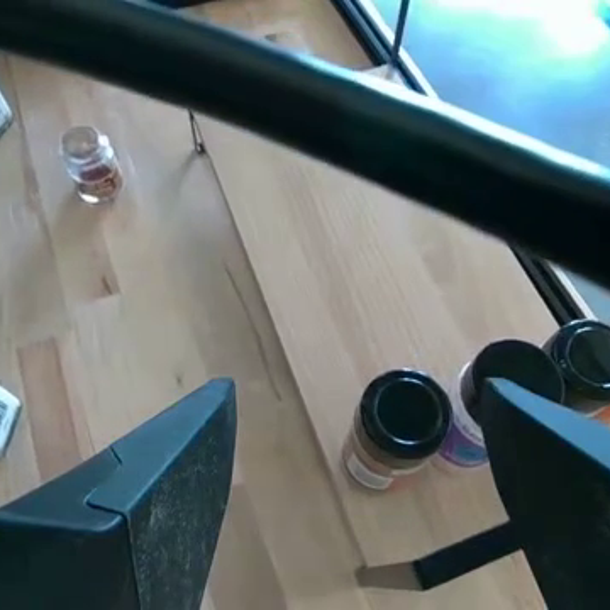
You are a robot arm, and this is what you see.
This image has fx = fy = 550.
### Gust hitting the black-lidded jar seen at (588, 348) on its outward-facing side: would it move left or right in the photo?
Left

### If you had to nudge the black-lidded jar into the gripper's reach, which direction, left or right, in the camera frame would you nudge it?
Left

